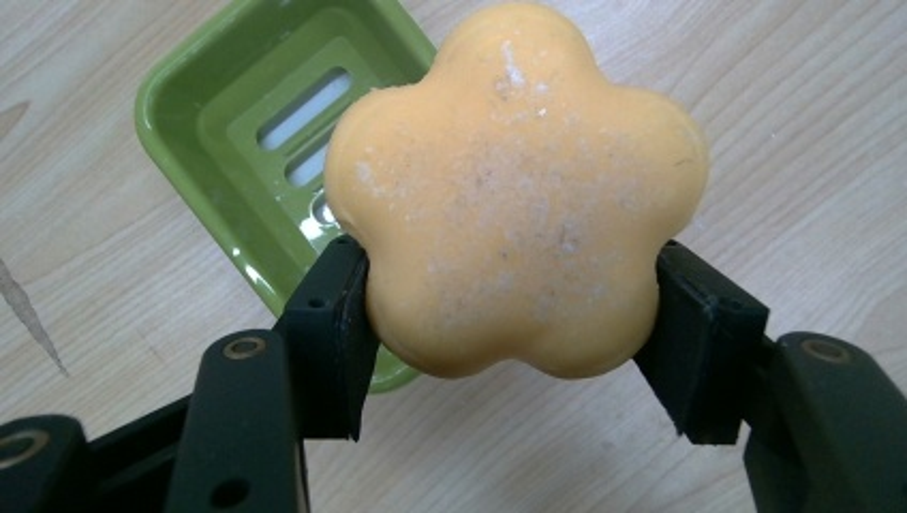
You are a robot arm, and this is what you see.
Hey, the place where the green soap dish at x=247, y=95 is: how would the orange flower-shaped soap at x=514, y=172 have to move to get there, in the camera's left/right, up/down and forward/back? No need to be exact.
9 centimeters to the left; 5 centimeters up; 10 centimeters forward
Is the orange flower-shaped soap too wide to fit between gripper fingers opened all the way to 12 centimeters?
no
